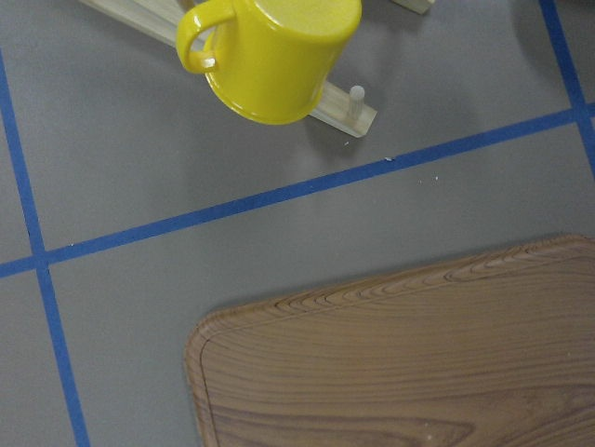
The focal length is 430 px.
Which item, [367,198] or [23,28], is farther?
[23,28]

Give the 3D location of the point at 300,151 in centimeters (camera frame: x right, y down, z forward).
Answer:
(0.2, -5.3, 30.9)

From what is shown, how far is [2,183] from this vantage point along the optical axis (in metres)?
0.324

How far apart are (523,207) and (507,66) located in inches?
3.90

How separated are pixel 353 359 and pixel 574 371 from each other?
5.54 inches

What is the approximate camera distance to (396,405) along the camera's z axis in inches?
11.11

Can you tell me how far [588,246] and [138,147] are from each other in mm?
318

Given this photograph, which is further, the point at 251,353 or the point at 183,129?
the point at 183,129

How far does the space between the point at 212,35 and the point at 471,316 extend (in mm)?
234

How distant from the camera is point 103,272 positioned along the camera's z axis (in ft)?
1.034

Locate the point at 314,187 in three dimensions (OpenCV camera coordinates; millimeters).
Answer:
(12, -27, 308)

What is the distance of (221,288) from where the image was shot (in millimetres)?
309

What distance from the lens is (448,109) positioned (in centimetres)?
30.3

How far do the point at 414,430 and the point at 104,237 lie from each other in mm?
253

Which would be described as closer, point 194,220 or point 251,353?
point 251,353

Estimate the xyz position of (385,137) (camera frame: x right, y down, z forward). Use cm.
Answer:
(6.2, -6.2, 30.6)

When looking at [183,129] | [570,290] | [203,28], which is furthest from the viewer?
[183,129]

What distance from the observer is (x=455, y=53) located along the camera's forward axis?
30.5 centimetres

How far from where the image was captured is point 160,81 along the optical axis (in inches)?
12.54

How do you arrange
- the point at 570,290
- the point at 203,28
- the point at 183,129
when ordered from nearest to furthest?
the point at 203,28 < the point at 570,290 < the point at 183,129

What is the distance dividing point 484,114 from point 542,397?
19.2cm

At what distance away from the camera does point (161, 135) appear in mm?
317

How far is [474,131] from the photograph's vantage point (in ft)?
0.989
